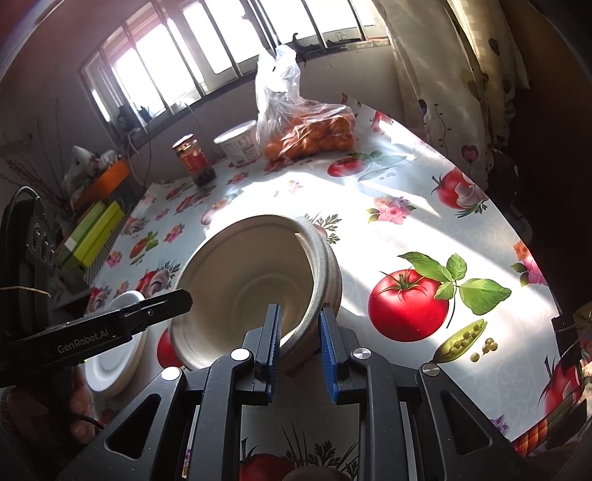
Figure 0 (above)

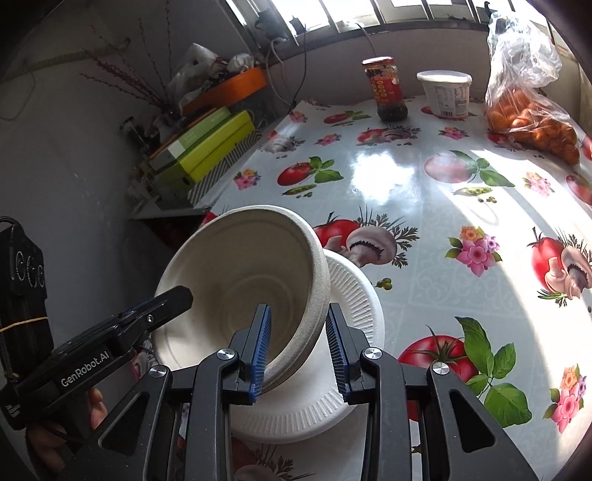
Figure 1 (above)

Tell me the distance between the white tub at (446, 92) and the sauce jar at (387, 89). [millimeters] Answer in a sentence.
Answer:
I'd say 117mm.
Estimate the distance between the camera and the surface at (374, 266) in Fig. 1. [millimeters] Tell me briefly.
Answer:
Close to 204mm.
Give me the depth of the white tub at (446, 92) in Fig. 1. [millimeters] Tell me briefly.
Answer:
Roughly 271mm.
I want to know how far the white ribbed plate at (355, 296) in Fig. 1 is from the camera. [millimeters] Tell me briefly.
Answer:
169mm or so.
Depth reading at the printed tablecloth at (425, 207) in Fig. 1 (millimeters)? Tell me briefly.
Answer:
About 217mm from the camera.
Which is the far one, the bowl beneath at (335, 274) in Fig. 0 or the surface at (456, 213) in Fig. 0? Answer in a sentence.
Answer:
The surface at (456, 213) in Fig. 0 is deeper.
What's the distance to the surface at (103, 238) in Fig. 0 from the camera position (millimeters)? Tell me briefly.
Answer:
552mm or so.
